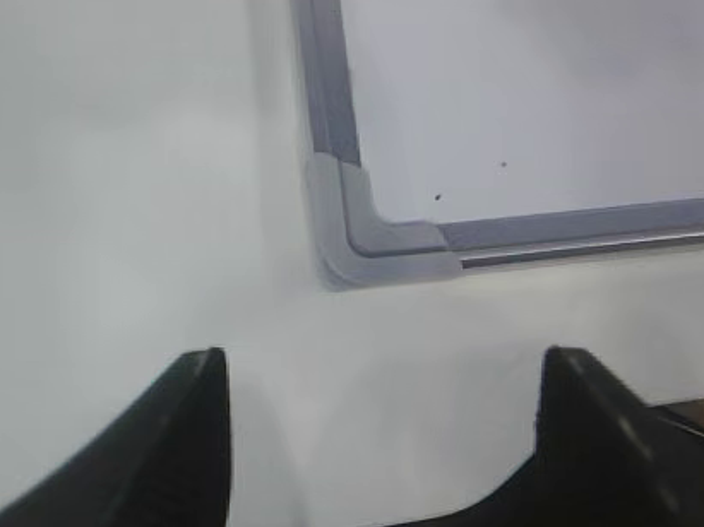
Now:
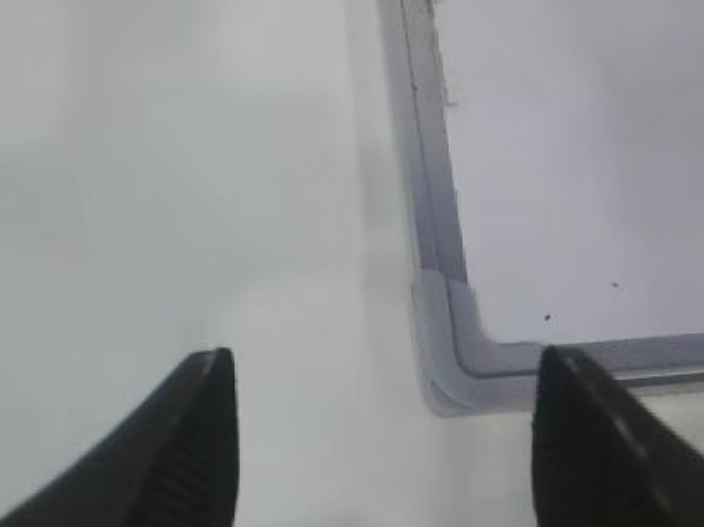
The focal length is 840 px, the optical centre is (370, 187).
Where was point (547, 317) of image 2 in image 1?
[437, 197]
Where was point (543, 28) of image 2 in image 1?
out of view
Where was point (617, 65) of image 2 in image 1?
out of view
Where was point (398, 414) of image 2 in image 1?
[290, 293]
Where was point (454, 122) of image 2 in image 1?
out of view
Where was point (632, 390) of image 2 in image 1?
[515, 265]
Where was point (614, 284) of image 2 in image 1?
[502, 164]
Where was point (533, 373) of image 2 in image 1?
[422, 252]
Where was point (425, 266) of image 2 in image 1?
[319, 148]
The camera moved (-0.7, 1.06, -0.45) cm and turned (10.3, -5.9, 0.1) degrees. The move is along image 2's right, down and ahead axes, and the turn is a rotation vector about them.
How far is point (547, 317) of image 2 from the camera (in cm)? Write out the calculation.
Match in image 1: (437, 197)
Lens distortion: small
Without the rotation = (437, 197) rotated by (-10.3, 5.9, -0.1) degrees = (528, 351)
Disparity in y = 351 - 317 = 34 px
Pixels from centre = 351 - 187 = 164 px
Depth = (focal length * move down - pixels from centre * move ahead) / disparity = (840 * 1.06 - 164 * (-0.45)) / 34 = (890.4 - (-73.8)) / 34 = 964.2 / 34 = 28.4 cm
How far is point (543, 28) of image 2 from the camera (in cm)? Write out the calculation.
Match in image 1: out of view, so can't triangulate
Depth by eye ≈ 33.2 cm
